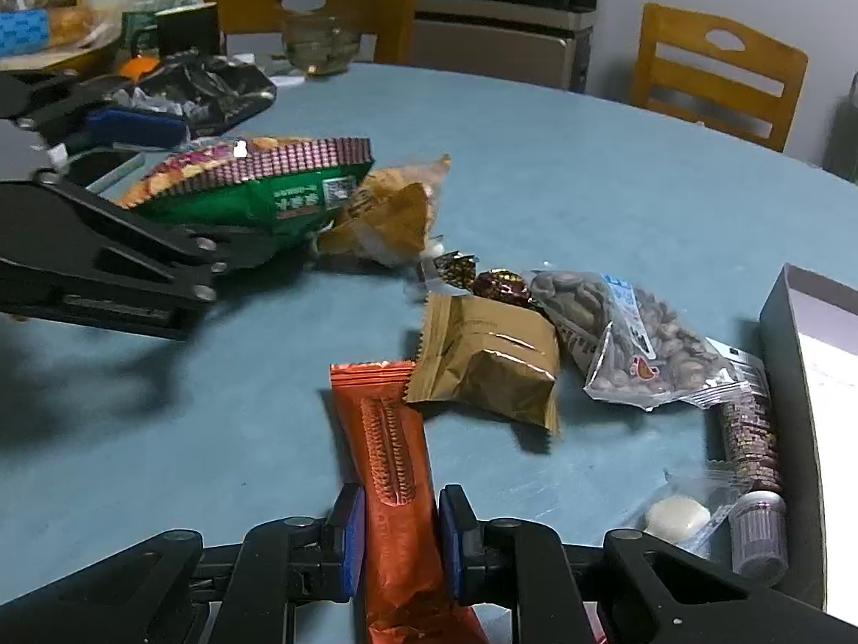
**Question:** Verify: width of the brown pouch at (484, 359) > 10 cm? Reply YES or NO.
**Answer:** NO

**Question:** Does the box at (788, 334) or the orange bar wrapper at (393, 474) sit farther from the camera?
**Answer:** The box

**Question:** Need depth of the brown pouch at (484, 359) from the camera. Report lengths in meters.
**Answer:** Roughly 0.203 m

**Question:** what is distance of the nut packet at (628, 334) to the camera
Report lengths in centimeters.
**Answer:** Roughly 21.1 cm

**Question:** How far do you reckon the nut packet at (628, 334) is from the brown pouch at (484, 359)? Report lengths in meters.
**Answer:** Roughly 0.063 m

